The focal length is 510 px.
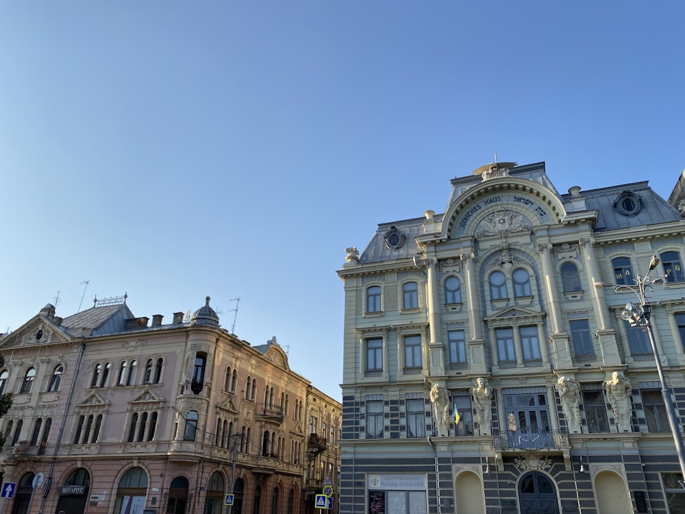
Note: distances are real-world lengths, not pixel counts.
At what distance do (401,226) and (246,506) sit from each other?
2550 cm

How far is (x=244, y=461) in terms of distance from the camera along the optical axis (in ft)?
137

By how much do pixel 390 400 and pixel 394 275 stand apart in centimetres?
817

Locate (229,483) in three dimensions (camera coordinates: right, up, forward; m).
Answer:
(-8.65, -17.37, 39.19)

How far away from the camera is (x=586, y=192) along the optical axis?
34312mm

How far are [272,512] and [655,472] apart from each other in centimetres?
3157

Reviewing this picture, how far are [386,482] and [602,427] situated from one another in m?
11.8

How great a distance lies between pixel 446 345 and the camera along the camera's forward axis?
30.4 meters

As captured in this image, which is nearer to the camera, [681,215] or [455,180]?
[681,215]

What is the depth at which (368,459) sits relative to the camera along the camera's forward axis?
29.3 meters

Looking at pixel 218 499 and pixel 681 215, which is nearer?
pixel 681 215

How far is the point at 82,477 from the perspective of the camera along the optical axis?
37844 mm

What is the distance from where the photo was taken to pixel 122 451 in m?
37.2

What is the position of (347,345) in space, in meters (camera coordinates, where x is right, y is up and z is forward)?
(0.33, -5.69, 32.78)

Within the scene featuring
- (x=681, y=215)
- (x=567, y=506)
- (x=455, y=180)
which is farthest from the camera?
(x=455, y=180)

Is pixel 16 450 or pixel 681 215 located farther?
pixel 16 450

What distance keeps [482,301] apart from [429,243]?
5022mm

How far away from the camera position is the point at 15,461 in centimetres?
3978

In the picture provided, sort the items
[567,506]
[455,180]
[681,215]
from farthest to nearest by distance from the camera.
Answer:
[455,180]
[681,215]
[567,506]

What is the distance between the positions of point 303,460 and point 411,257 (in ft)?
97.2

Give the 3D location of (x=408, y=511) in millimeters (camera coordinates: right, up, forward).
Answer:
(3608, -13888, 27875)

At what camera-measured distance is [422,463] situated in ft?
92.8

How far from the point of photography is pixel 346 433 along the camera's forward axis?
30.2 metres
